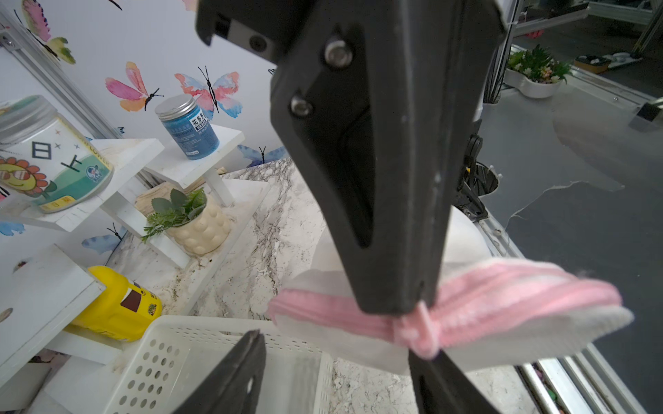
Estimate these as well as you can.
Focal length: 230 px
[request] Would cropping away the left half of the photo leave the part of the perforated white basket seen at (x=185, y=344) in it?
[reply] No
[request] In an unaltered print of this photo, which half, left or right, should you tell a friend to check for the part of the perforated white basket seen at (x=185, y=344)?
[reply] Left
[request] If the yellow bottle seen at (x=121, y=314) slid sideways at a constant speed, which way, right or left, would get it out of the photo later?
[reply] Right
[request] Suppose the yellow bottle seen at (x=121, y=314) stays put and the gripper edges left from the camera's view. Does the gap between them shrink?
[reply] Yes
